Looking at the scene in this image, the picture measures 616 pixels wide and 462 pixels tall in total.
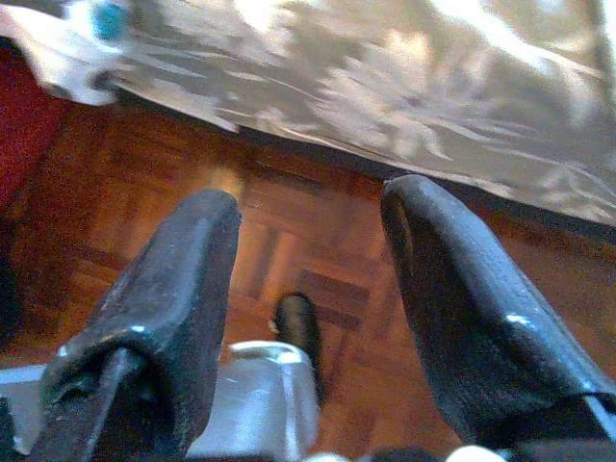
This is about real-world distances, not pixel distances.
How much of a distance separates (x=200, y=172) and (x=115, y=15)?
413 mm

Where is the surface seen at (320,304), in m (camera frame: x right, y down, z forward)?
(0.029, 0.137, 0.686)

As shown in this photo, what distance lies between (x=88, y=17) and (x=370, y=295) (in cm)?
56.2

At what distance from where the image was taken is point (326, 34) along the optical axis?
0.291m

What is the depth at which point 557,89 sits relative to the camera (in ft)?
0.926

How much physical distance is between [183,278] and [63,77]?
311 mm

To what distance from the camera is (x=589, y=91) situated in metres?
0.276

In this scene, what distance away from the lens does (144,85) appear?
0.444 metres

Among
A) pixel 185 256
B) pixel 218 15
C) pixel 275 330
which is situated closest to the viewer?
pixel 185 256

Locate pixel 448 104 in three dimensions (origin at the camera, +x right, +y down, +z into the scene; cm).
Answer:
(12.6, -10.8, 33.2)

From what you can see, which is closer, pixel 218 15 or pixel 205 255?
pixel 205 255

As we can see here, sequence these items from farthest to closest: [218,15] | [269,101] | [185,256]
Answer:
[269,101] > [218,15] > [185,256]

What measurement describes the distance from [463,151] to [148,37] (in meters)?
0.324

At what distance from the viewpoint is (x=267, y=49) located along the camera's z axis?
12.47 inches

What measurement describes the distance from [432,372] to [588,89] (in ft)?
0.989

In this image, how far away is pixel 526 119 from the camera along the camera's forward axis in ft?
1.061

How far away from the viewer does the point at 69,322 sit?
0.717 metres

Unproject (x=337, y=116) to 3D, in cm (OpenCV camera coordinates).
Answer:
(3.5, -11.6, 40.1)

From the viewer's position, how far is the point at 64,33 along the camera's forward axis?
0.274m

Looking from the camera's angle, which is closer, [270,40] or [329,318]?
[270,40]

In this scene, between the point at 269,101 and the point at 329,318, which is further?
the point at 329,318

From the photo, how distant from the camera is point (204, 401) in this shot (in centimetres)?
7.0

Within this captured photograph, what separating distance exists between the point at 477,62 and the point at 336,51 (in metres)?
0.107
